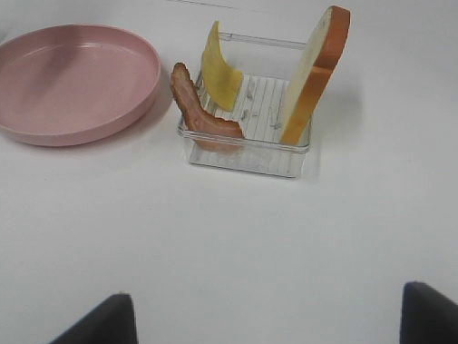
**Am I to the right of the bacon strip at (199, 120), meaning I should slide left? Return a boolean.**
True

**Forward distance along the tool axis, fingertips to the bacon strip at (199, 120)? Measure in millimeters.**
That'd be 361 mm.

